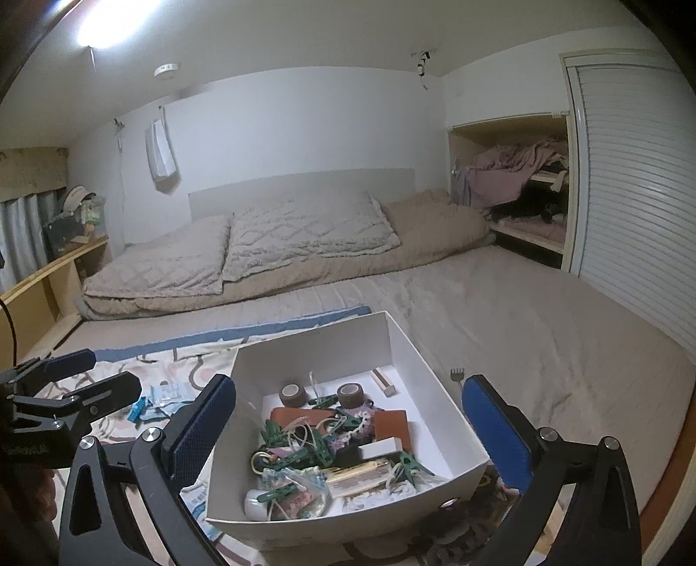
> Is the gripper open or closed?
The gripper is open, with its two jaws set wide apart.
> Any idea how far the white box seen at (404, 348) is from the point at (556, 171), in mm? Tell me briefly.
~962 mm
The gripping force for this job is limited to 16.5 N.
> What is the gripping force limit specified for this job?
The gripping force limit specified for this job is 16.5 N.
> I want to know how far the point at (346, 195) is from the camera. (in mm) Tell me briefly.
1129 mm, roughly.
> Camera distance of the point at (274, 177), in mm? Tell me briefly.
1134 mm from the camera.
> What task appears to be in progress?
Sorting or tidying small household items
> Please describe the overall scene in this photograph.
The photograph shows a bedroom with a broad bed covered in beige bedding and pillows set along a pale wall. In the foreground, an open white box filled with assorted small items rests on the bed between the two jaws of a gripper. A shelf recess holding fabric and a white slatted door are visible on the right.
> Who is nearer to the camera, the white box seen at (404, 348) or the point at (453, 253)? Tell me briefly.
Should be the white box seen at (404, 348).
